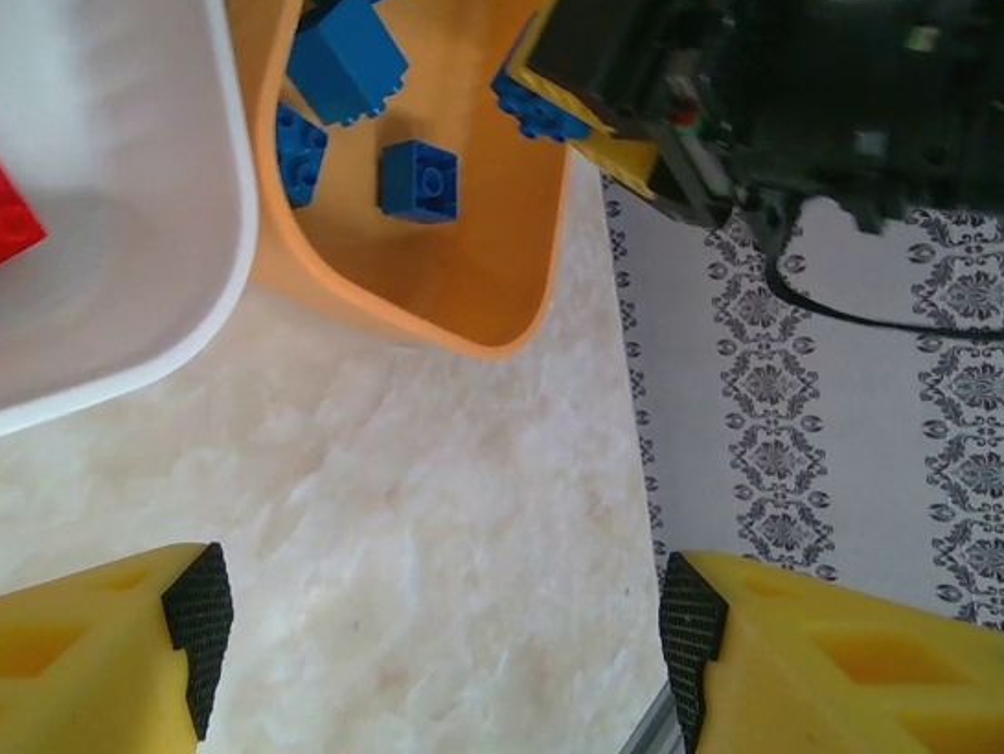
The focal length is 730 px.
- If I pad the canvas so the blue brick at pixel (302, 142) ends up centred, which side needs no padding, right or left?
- right
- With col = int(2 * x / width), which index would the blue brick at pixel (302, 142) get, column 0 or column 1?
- column 0
